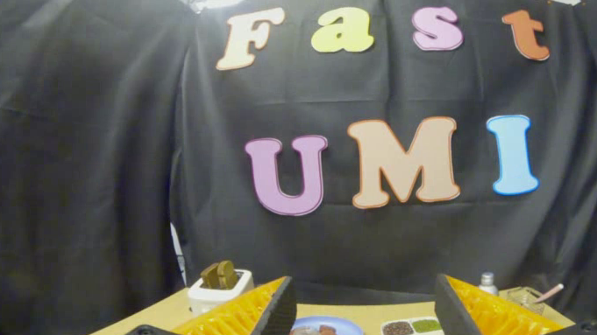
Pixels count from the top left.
Camera distance of the spot at (x=561, y=101)? [meters]
Answer: 0.649 m.
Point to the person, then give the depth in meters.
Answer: No person in this image.
Locate the small capped bottle and estimate the distance from the camera (meters).
Answer: (x=486, y=282), 0.443 m
Is a white toaster in the frame? True or false?
Answer: True.
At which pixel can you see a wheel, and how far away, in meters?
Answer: Not in view.
Distance between the spot at (x=422, y=44) and the spot at (x=540, y=87) please
[meters]
Answer: 0.457 m.
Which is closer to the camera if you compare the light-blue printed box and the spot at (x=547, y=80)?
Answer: Not in this picture.
